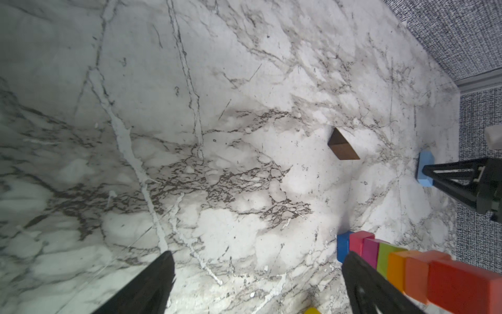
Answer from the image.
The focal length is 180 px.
What's the planar correction from the current tool axis to the red block near x=464, y=288?
(A) 14.6 cm to the left, 4.2 cm up (B) 14.6 cm to the right, 4.2 cm down (C) 14.6 cm to the left, 4.2 cm down (D) 14.6 cm to the right, 4.2 cm up
B
In the direction the gripper is pointing, how far off is the red block near x=464, y=288?
0.9 cm
Is the brown block near x=338, y=144 less than 30 cm from where the fingers end?
(A) No (B) Yes
B
How far apart sideways are the gripper tips and the orange slab near x=419, y=262, and in what direction?
(A) 13.4 cm to the left (B) 13.4 cm to the right
B
